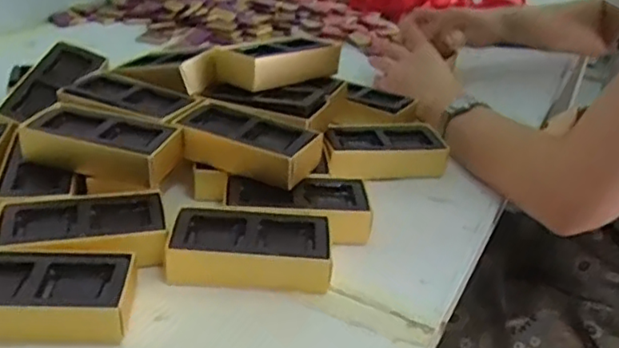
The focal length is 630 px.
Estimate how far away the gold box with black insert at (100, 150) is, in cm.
51.2
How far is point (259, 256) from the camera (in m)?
0.446
